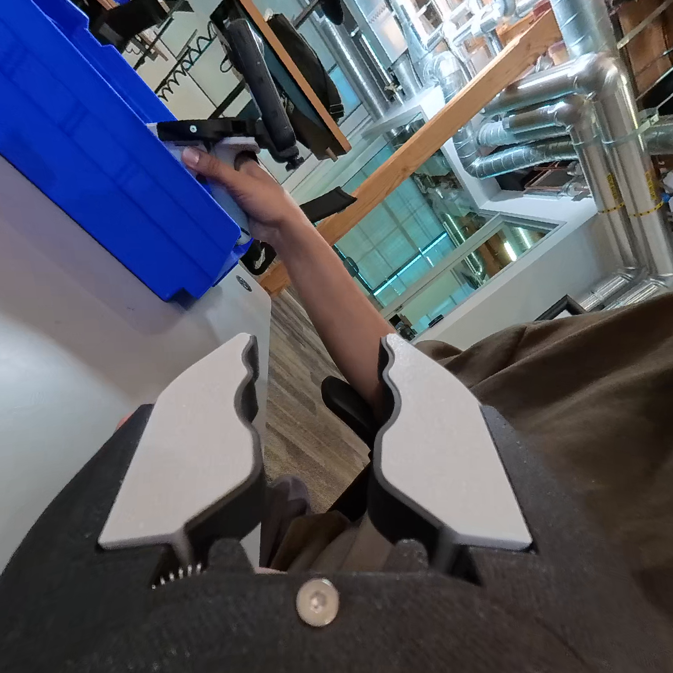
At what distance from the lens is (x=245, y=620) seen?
0.045m

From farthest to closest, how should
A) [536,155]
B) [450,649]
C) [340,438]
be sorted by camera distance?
1. [536,155]
2. [340,438]
3. [450,649]

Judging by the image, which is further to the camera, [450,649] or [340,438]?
[340,438]

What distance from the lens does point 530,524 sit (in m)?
0.063

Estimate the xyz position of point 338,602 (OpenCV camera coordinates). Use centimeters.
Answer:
(0.0, 3.8, 4.8)

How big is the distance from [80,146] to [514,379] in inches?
15.76

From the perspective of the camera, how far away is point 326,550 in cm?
27.9

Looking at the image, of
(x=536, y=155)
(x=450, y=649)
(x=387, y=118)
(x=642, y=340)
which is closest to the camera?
(x=450, y=649)

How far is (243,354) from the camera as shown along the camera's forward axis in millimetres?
110

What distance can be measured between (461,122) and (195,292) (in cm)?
302.6

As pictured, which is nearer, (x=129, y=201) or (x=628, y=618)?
(x=628, y=618)

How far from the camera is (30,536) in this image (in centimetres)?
5.9

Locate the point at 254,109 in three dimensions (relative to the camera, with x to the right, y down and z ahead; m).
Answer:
(-0.353, -0.953, 1.561)

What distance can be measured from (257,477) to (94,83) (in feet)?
1.050

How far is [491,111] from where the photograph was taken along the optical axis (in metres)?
3.012

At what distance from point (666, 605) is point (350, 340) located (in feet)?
1.066

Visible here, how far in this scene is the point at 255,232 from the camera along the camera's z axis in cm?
41.7

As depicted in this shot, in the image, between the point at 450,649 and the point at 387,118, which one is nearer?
the point at 450,649

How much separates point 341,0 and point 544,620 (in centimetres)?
607.1

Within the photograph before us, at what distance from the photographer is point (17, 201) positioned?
254mm

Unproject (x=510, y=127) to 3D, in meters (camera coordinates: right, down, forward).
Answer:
(1.348, -1.615, 2.947)

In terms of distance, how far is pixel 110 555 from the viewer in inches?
2.18

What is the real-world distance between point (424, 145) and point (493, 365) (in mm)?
2816
